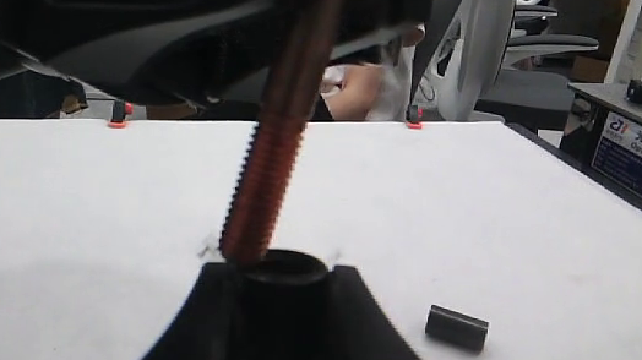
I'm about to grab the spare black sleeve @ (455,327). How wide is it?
2.0 centimeters
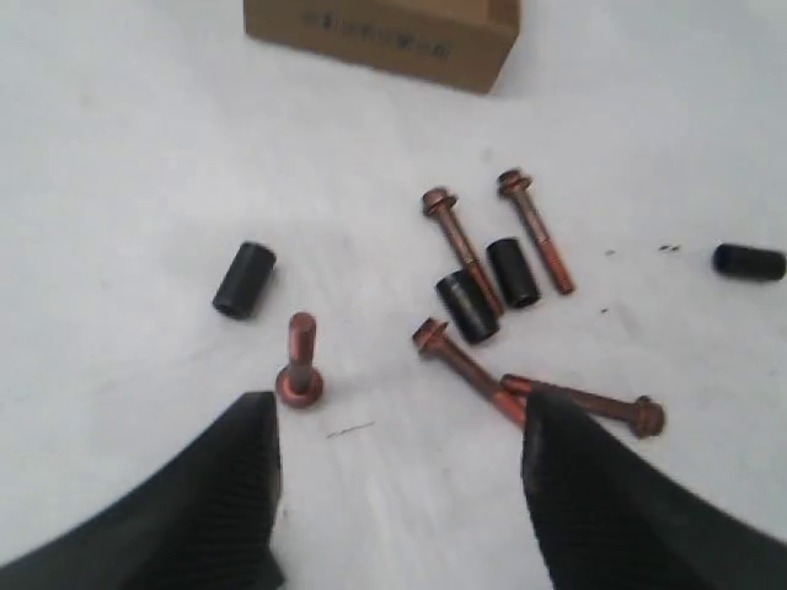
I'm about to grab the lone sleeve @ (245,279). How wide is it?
1.8 centimeters
